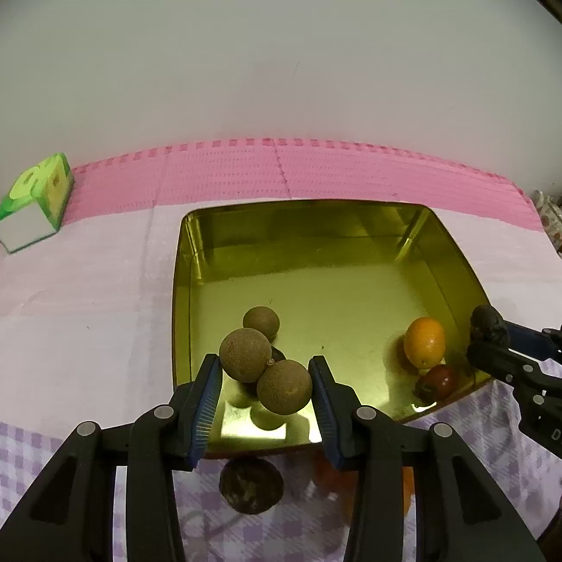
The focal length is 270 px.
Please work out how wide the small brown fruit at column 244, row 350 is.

0.021 m

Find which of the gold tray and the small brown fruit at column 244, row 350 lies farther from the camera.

the gold tray

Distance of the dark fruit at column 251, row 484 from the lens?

0.120 m

